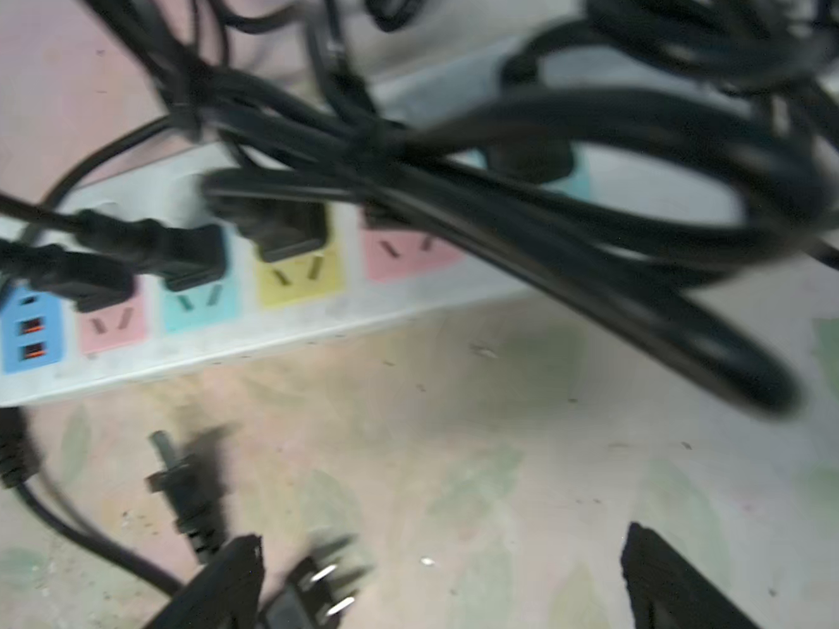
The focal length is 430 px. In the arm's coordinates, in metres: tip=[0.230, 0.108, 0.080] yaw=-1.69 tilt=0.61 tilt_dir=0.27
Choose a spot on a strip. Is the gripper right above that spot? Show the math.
Strip: pixel (291, 327)
Going straight down, the gripper lands at: (480, 463)
Offset right in the picture ~ -0.060 m
Offset up in the picture ~ 0.047 m
Picture right, in the arm's axes = (cos(yaw), sin(yaw)) = (cos(-1.69), sin(-1.69)) = (-0.119, -0.993)
Picture up, in the arm's axes = (-sin(yaw), cos(yaw)) = (0.993, -0.119)
Move = offset right * picture right + offset up * picture up = -0.060 * (-0.119, -0.993) + 0.047 * (0.993, -0.119) = (0.054, 0.054) m
New position = tip + move = (0.230, 0.108) + (0.054, 0.054) = (0.284, 0.162) m
Distance to move = sqrt(0.054**2 + 0.054**2) = 0.076 m
Lined up (within 0.02 m)? 0.076 >= 0.02, so no
